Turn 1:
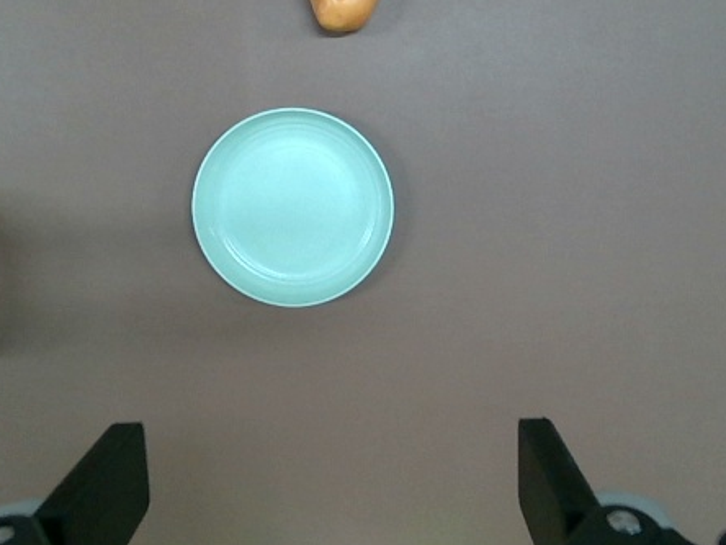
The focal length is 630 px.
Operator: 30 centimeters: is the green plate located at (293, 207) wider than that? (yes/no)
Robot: no
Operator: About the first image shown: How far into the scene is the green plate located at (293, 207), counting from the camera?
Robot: around 63.7 centimeters
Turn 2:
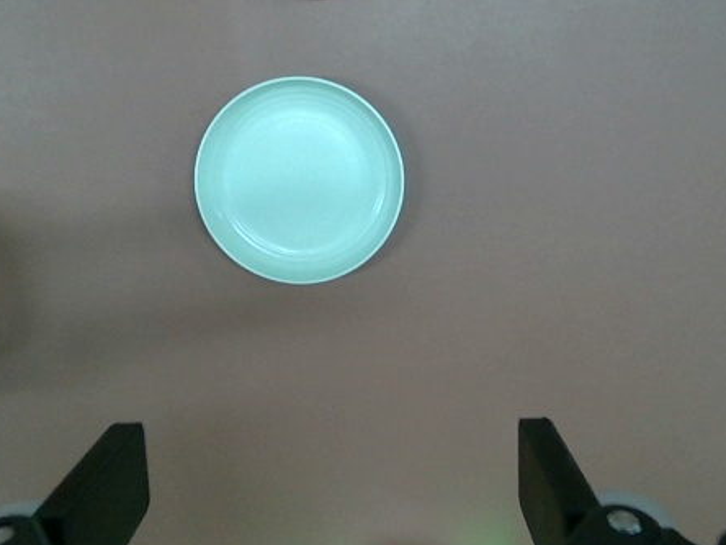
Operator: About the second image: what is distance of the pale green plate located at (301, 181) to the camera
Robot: around 61.2 centimeters
